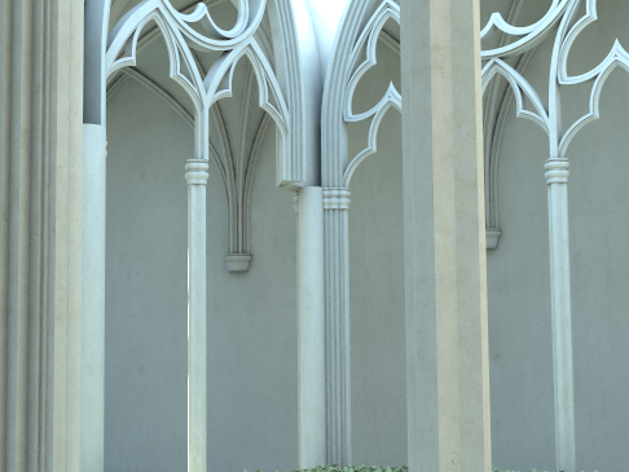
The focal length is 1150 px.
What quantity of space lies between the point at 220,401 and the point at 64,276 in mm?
16071

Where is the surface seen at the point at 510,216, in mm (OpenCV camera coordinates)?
(2838, -280, 16553)

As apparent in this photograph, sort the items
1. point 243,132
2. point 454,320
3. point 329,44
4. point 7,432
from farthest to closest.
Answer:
point 243,132
point 329,44
point 7,432
point 454,320

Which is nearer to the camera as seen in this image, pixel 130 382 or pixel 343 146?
pixel 343 146

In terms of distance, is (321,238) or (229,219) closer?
(321,238)

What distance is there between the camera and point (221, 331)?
63.9 feet

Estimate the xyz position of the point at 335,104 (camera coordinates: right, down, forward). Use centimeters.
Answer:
(25, -152, 1333)

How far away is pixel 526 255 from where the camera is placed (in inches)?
643

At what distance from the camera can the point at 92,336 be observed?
32.2 feet

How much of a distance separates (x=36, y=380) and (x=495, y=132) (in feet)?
45.7

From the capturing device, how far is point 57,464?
134 inches

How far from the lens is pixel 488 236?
651 inches

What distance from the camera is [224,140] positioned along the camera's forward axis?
19329 mm

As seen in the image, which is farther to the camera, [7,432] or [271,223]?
[271,223]

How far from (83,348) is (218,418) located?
32.0 ft

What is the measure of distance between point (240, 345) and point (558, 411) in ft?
28.5

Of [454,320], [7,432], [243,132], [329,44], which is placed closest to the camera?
[454,320]

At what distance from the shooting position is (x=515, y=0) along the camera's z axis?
15693 mm

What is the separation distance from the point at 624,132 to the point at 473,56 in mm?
13576

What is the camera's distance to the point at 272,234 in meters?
19.0

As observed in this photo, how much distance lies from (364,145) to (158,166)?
14.4ft

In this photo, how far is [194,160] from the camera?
1156 cm

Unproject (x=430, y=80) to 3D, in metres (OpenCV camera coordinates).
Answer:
(0.27, -0.36, 2.69)
